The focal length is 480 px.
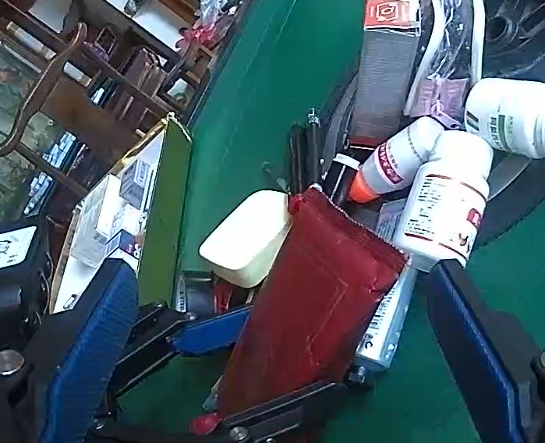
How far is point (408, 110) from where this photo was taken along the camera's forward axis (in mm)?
237

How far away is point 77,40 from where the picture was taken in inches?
49.66

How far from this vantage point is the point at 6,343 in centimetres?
12.9

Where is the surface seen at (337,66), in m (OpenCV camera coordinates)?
(0.056, -0.132, 0.396)

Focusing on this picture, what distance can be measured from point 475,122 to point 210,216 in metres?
0.291

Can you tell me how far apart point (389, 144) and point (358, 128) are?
3.0 cm

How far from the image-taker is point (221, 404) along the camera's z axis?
0.797ft

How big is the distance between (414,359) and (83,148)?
1.698 m

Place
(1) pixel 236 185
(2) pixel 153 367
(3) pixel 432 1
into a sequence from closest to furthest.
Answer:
(3) pixel 432 1 < (2) pixel 153 367 < (1) pixel 236 185

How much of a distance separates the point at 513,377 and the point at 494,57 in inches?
7.15

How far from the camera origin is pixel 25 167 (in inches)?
118.47

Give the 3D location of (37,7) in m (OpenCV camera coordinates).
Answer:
(-1.849, -1.580, 3.136)

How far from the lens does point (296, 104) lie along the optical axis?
16.55 inches

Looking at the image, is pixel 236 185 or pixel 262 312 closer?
pixel 262 312

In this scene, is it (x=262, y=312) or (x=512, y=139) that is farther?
(x=262, y=312)

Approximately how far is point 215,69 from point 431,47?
519 mm

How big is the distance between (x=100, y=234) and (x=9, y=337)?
1.429 ft

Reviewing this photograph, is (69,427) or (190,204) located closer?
(69,427)

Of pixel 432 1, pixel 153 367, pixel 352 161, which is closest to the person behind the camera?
pixel 432 1

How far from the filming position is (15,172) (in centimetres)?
296.7

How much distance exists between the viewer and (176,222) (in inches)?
19.01

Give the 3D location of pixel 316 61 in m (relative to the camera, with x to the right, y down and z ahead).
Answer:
(0.042, -0.150, 0.434)

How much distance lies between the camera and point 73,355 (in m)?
0.080
